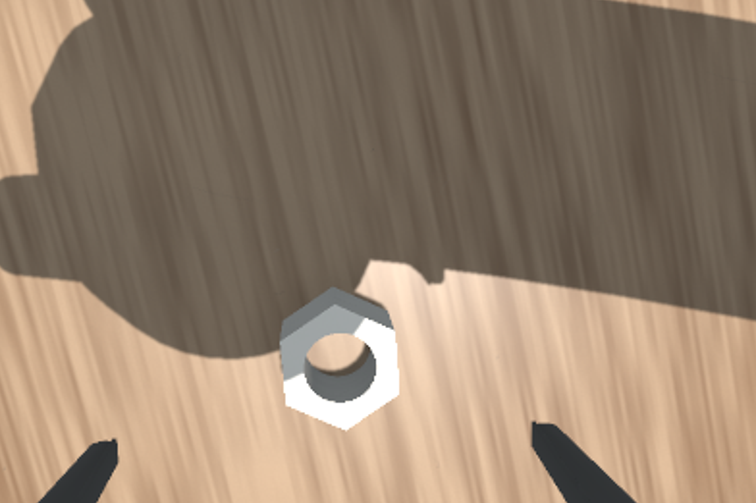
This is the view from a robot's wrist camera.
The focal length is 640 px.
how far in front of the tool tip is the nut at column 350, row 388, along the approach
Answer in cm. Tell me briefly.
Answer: Looks like 6.3 cm.
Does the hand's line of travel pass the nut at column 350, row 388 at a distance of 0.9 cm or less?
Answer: No
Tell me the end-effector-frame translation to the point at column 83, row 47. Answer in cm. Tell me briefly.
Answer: 6.8 cm to the left, 8.0 cm up and 7.2 cm forward, relative to the hand.
